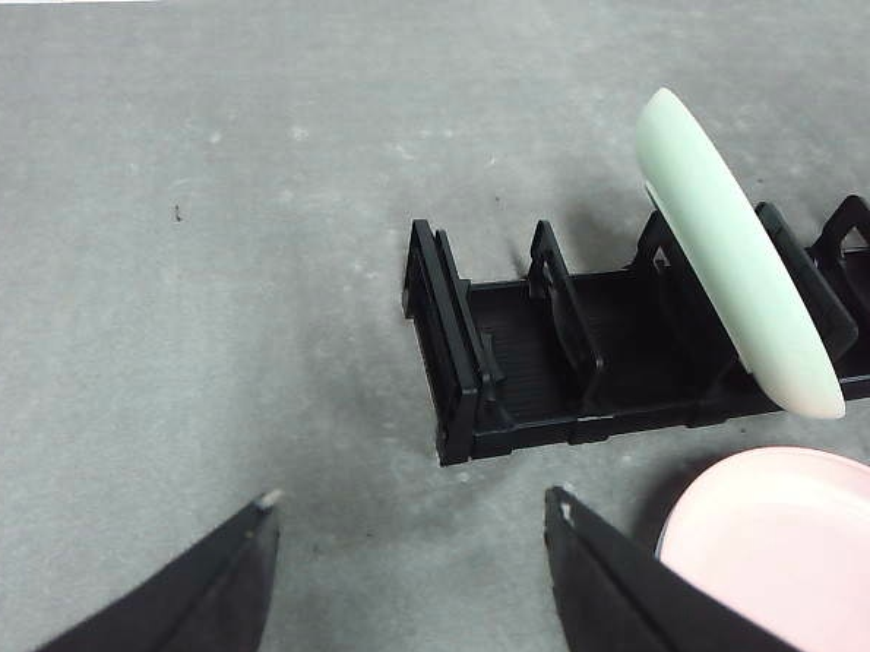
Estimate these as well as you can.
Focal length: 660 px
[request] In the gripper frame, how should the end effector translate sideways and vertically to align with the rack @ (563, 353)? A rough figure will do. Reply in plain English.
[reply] It's 9 cm to the right and 7 cm down.
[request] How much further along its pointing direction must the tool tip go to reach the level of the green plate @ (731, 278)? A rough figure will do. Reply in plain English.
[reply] It's 18 cm.
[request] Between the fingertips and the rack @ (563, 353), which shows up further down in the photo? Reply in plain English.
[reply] The fingertips are further down in the photo.
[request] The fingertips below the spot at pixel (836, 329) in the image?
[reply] Yes.
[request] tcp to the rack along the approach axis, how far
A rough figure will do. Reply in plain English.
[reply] Still 27 cm.
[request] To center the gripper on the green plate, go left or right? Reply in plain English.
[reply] Right, as far as I can tell.
